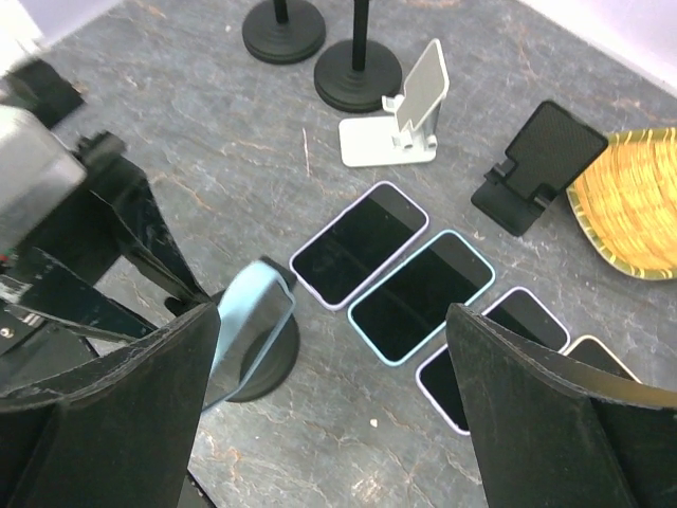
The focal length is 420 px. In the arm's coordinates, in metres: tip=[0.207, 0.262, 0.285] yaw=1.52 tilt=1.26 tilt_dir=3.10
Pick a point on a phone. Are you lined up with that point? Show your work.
Phone: at (372, 232)
Spot straight below the gripper: (338, 384)
Error right in the image ~ 0.037 m
Error up in the image ~ 0.154 m
Image right, in the arm's axes = (cos(yaw), sin(yaw)) = (cos(1.52), sin(1.52)) = (0.051, 0.999)
Image up, in the arm's axes = (-sin(yaw), cos(yaw)) = (-0.999, 0.051)
Move = error right * image right + error up * image up = 0.037 * (0.051, 0.999) + 0.154 * (-0.999, 0.051) = (-0.152, 0.045) m
New position = tip + move = (0.207, 0.262) + (-0.152, 0.045) = (0.055, 0.307) m
Distance to move = sqrt((-0.152)**2 + 0.045**2) = 0.159 m
Lined up (within 0.02 m)? 0.159 >= 0.02, so no
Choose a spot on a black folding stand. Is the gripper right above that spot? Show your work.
Black folding stand: at (553, 148)
Spot straight below the gripper: (338, 384)
Error right in the image ~ 0.199 m
Error up in the image ~ 0.195 m
Image right, in the arm's axes = (cos(yaw), sin(yaw)) = (cos(1.52), sin(1.52)) = (0.051, 0.999)
Image up, in the arm's axes = (-sin(yaw), cos(yaw)) = (-0.999, 0.051)
Move = error right * image right + error up * image up = 0.199 * (0.051, 0.999) + 0.195 * (-0.999, 0.051) = (-0.185, 0.209) m
New position = tip + move = (0.207, 0.262) + (-0.185, 0.209) = (0.022, 0.471) m
Distance to move = sqrt((-0.185)**2 + 0.209**2) = 0.279 m
Lined up (within 0.02 m)? 0.279 >= 0.02, so no
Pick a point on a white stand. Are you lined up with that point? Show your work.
White stand: at (400, 138)
Spot straight below the gripper: (338, 384)
Error right in the image ~ 0.068 m
Error up in the image ~ 0.250 m
Image right, in the arm's axes = (cos(yaw), sin(yaw)) = (cos(1.52), sin(1.52)) = (0.051, 0.999)
Image up, in the arm's axes = (-sin(yaw), cos(yaw)) = (-0.999, 0.051)
Move = error right * image right + error up * image up = 0.068 * (0.051, 0.999) + 0.250 * (-0.999, 0.051) = (-0.246, 0.081) m
New position = tip + move = (0.207, 0.262) + (-0.246, 0.081) = (-0.039, 0.343) m
Distance to move = sqrt((-0.246)**2 + 0.081**2) = 0.259 m
Lined up (within 0.02 m)? 0.259 >= 0.02, so no
